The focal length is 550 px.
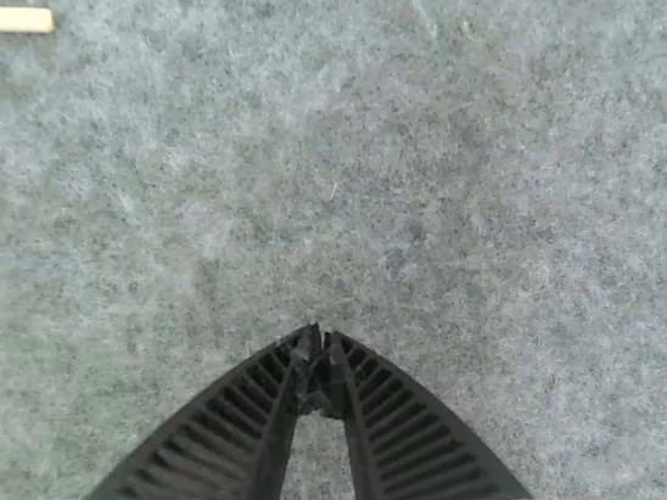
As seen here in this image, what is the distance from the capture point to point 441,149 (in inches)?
6.49

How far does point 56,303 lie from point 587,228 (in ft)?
0.503

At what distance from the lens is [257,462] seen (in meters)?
0.091

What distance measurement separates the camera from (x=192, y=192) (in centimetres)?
15.0

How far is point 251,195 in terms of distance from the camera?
153mm

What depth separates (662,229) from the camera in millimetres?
175

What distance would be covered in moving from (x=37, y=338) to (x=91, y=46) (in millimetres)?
77

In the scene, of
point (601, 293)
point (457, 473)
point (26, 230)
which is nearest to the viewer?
point (457, 473)

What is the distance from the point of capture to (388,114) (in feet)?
0.536

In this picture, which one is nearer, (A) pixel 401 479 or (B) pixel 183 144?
(A) pixel 401 479

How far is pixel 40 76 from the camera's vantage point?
148 millimetres

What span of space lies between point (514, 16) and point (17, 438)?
0.184 m

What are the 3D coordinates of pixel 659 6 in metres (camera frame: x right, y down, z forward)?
(0.113, -0.084, 0.186)

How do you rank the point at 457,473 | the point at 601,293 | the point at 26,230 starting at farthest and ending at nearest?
the point at 601,293, the point at 26,230, the point at 457,473

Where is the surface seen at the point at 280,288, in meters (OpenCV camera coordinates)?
(-0.014, 0.011, 0.151)

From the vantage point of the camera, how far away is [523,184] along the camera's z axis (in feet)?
0.553

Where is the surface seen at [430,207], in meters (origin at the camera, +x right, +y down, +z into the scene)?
(0.029, -0.013, 0.162)

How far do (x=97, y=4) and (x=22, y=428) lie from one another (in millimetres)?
111

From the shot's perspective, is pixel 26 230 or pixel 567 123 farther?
pixel 567 123

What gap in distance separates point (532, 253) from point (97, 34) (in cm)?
13.8

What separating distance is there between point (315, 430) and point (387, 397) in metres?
0.042

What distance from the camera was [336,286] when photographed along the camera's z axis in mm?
153

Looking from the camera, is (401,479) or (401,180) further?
(401,180)
